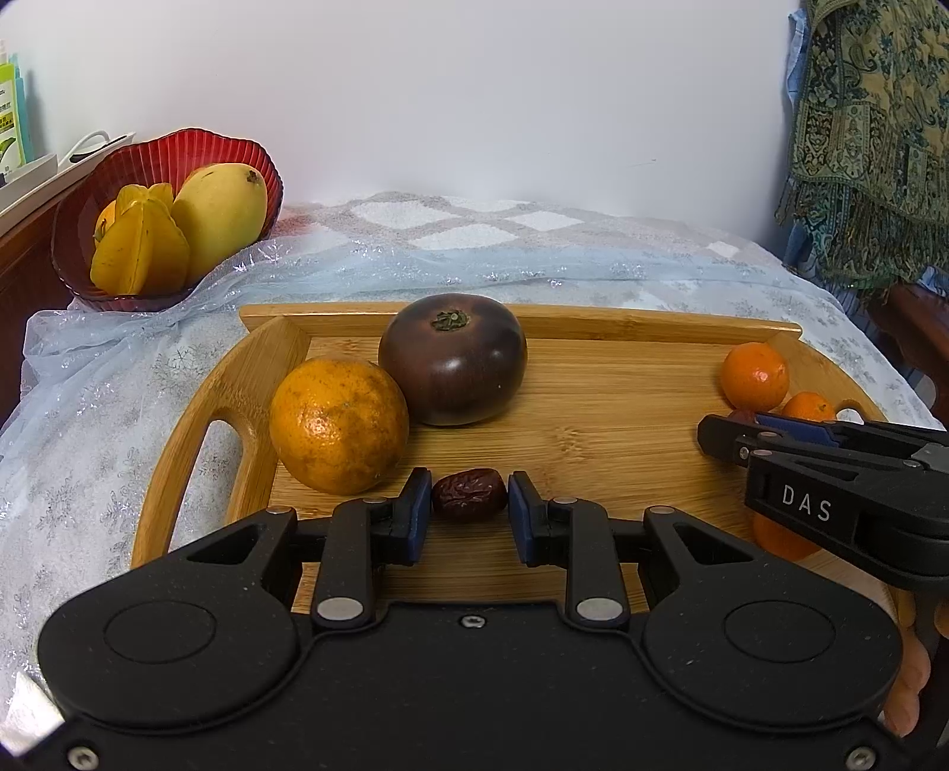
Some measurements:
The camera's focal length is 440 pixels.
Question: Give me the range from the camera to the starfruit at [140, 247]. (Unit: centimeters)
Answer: Looks like 22.4 centimeters.

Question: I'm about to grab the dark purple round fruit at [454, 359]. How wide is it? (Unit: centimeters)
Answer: Looks like 6.4 centimeters.

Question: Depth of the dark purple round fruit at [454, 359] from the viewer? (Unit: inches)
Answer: That's 7.0 inches.

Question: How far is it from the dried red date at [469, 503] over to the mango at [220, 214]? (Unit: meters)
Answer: I get 0.263 meters.

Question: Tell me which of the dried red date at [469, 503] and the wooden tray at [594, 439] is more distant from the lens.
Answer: The wooden tray is farther.

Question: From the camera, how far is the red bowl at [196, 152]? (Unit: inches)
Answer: Depth: 13.2 inches.

